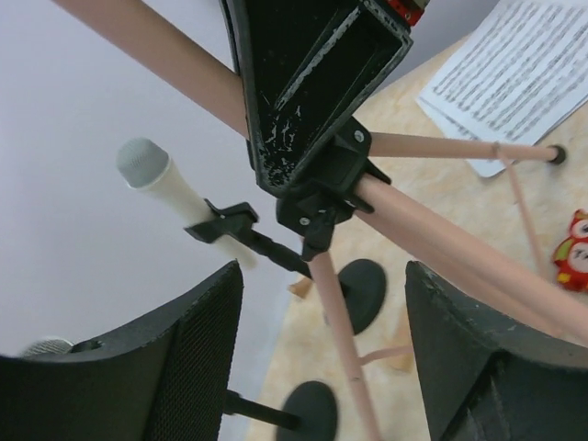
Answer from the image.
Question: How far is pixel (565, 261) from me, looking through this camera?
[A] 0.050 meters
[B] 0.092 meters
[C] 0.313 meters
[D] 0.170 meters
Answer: [C] 0.313 meters

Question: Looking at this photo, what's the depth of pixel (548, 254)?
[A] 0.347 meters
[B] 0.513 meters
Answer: [A] 0.347 meters

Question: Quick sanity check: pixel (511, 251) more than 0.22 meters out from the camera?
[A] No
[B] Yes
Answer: [B] Yes

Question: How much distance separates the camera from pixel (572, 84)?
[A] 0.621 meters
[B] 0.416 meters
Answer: [B] 0.416 meters

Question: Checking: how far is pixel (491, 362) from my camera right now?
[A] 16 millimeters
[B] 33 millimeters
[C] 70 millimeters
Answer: [C] 70 millimeters

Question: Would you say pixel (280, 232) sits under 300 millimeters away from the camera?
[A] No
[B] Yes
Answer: [A] No

